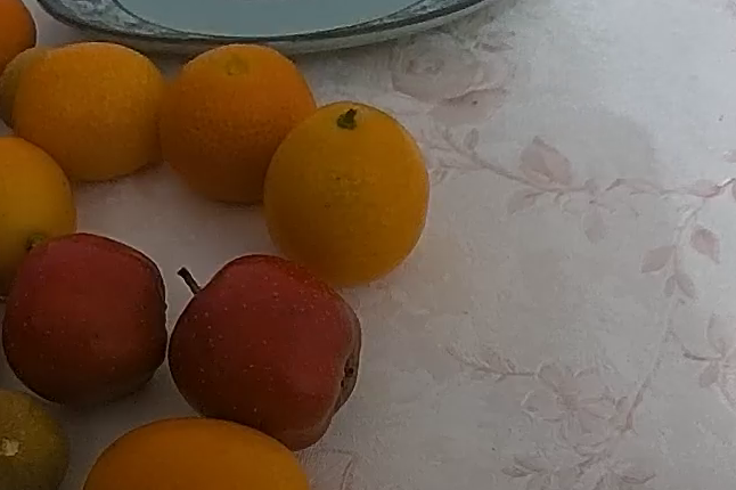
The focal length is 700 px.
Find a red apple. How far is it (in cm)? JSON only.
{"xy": [267, 342], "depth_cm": 10.5}
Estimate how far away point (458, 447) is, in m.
0.125
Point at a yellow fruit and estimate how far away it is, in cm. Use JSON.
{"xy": [89, 100], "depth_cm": 14.3}
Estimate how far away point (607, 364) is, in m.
0.135
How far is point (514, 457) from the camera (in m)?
0.123
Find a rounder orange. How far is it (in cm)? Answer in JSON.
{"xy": [235, 106], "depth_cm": 14.0}
